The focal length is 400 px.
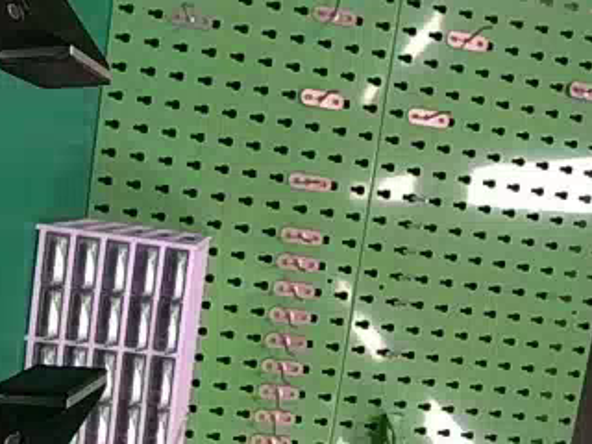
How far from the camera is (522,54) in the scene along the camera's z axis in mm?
739

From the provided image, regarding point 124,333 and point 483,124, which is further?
point 483,124

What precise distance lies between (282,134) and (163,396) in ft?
1.527

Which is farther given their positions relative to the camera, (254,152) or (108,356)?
(254,152)

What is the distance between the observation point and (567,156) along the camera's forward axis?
29.79 inches

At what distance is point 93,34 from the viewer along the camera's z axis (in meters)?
0.630

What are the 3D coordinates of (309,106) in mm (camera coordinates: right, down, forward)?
(25, -207, 717)

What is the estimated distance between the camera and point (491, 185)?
76.5 cm

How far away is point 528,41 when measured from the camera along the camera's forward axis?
739 mm

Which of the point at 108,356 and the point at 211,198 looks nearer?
the point at 108,356

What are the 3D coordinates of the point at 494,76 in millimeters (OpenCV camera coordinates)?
(369, -270, 738)

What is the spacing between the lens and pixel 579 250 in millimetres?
788

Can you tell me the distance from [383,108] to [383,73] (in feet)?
0.206

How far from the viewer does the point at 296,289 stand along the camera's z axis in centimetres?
73.8

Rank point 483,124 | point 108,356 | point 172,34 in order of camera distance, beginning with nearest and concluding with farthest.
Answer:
point 108,356
point 172,34
point 483,124

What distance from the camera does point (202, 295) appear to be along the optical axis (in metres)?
0.727

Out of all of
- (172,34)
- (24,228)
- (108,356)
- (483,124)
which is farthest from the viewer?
(483,124)

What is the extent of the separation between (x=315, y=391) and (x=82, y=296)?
44.6 cm

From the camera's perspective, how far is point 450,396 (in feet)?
2.544

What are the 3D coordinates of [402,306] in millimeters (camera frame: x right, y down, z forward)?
(202, 160, 758)

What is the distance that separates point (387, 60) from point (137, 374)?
26.13 inches

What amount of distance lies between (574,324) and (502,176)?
0.334m

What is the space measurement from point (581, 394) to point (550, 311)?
26.1 centimetres
